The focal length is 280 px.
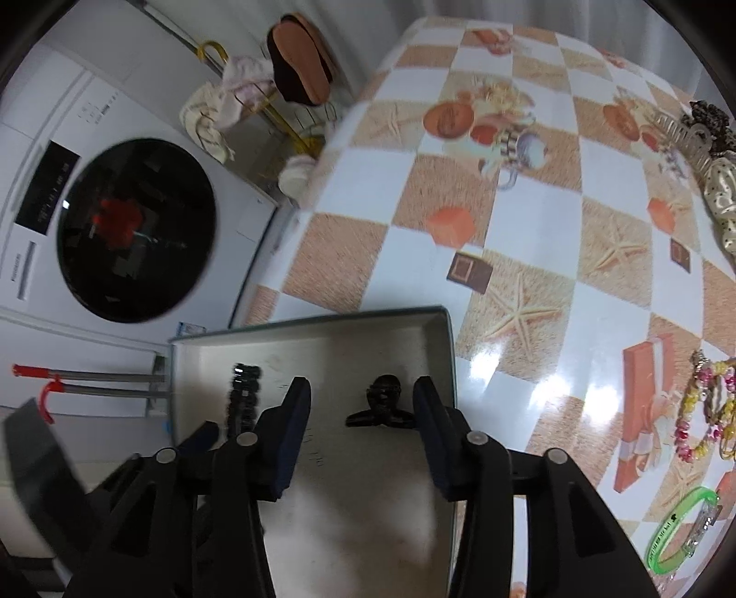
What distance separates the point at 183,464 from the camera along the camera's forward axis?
0.06m

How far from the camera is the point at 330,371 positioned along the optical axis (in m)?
0.17

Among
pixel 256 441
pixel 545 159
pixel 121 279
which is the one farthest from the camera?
pixel 121 279

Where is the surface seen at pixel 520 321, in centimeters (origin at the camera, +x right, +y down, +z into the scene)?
(9.1, 0.4, 14.2)

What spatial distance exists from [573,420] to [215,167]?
0.93m

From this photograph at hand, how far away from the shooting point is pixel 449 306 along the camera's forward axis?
0.522ft

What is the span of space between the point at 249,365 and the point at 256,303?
4.9 centimetres

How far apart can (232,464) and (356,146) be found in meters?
0.23

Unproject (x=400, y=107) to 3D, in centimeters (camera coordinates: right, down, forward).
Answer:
(3.5, -18.4, 20.1)

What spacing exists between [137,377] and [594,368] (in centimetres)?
74.0

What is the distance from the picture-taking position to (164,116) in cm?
46.6

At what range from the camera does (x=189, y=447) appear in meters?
0.15

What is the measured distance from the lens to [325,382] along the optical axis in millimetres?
171

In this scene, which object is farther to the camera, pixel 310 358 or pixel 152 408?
pixel 152 408

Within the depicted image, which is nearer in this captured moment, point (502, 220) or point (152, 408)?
point (502, 220)

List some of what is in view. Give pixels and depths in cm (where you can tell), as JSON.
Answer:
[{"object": "green wristband", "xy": [681, 529]}, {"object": "checkered tablecloth", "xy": [529, 239], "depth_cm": 14.8}, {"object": "box", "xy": [322, 322], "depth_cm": 14.9}]

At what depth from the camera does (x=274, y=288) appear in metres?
0.21

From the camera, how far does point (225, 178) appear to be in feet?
2.38
